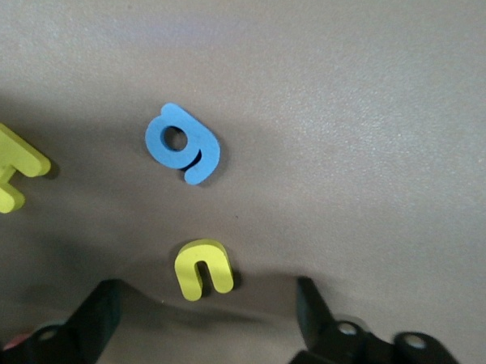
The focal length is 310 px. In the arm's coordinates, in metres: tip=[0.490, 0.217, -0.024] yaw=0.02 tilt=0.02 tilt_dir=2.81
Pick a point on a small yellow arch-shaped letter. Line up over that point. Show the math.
Small yellow arch-shaped letter: at (207, 251)
Going straight down, the gripper lands at: (207, 285)
Offset right in the image ≈ 0.003 m
Offset up in the image ≈ 0.028 m
Image right, in the arm's axes = (cos(yaw), sin(yaw)) = (cos(0.02), sin(0.02)) = (1.000, 0.020)
Image up, in the arm's axes = (-sin(yaw), cos(yaw)) = (-0.020, 1.000)
Move = offset right · image right + offset up · image up = 0.003 · (1.000, 0.020) + 0.028 · (-0.020, 1.000) = (0.002, 0.028) m
New position = tip + move = (0.490, 0.217) + (0.002, 0.028) = (0.492, 0.245) m
Distance to move = √(0.002² + 0.028²) = 0.028 m
Lined up before the move (within 0.02 m)? 0.028 ≥ 0.02, so no
